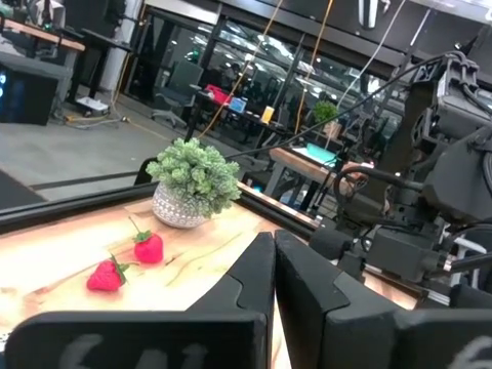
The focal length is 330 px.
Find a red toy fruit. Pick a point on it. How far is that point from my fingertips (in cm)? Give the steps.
Where the fingertips would meet: at (271, 246), depth ≈ 11.0 cm
Red toy fruit: at (148, 250), depth ≈ 42.5 cm
Forward = object depth - fingertip depth = 42.5 - 11.0 = 31.5 cm
Right of the fingertips ≈ -12.9 cm
Down from the fingertips ≈ 6.1 cm
Distance = √(forward² + right² + down²) = √(31.5² + (-12.9)² + 6.1²) = 34.6 cm
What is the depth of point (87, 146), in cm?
310.5
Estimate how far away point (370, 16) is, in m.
4.03
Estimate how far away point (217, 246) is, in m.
0.56
